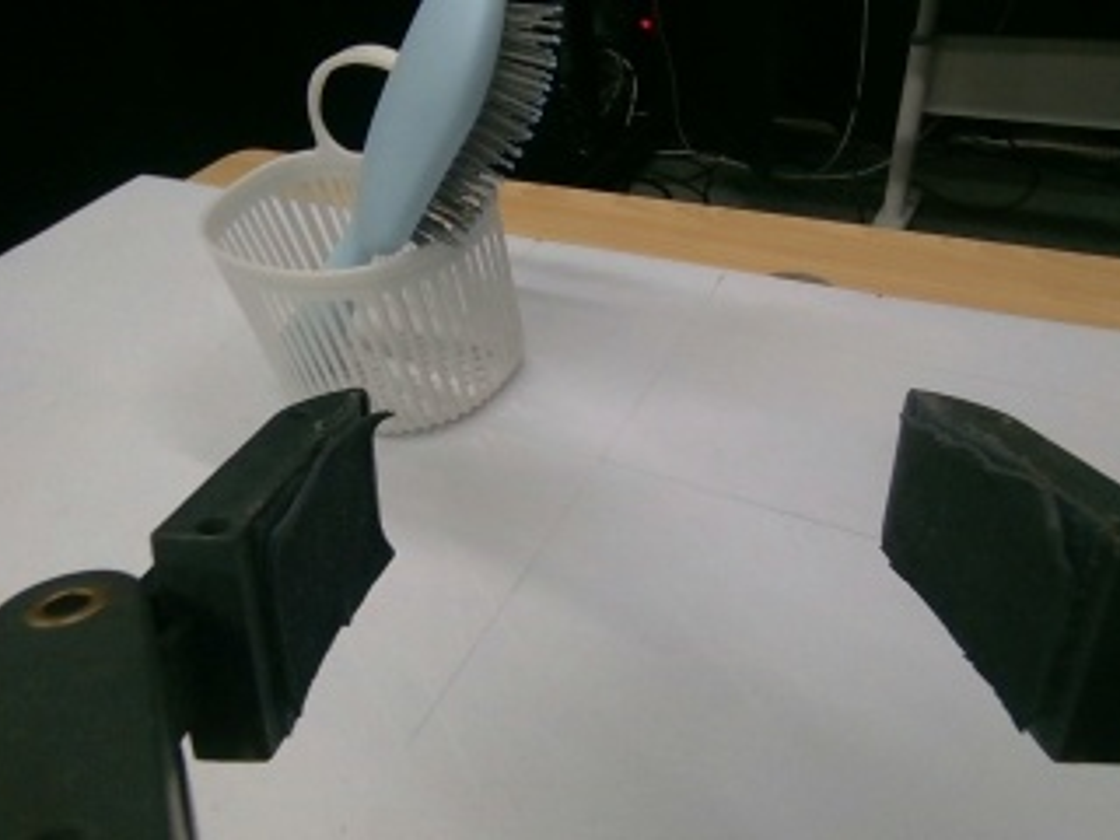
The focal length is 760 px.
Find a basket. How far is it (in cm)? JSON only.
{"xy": [397, 327], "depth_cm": 30.0}
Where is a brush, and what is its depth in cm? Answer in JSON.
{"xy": [456, 113], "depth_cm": 23.1}
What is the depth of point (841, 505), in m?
0.29
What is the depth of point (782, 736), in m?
0.23
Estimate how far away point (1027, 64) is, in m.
1.38
